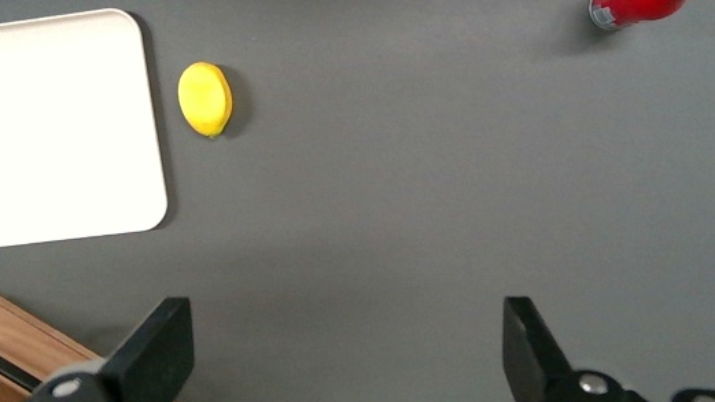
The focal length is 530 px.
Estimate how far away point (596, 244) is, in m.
0.64
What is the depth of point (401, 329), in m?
0.66
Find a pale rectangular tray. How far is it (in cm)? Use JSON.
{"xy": [44, 142], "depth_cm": 64.7}
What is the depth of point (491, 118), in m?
0.63
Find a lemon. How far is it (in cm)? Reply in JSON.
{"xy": [202, 89], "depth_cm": 60.2}
